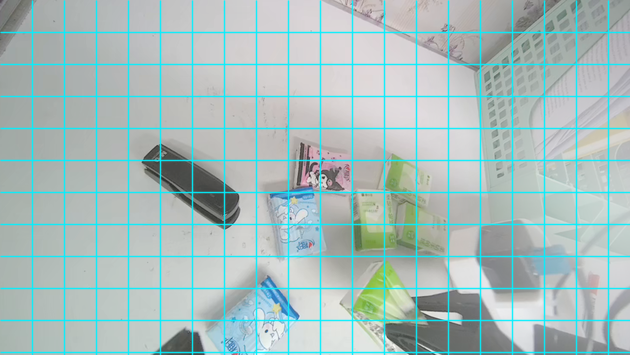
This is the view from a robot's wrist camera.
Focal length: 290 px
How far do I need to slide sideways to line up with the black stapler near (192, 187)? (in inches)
5.8 left
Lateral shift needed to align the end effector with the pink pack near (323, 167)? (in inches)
0.9 left
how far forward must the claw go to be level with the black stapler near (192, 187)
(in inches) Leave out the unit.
7.6
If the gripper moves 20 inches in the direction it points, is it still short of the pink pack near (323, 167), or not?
No.
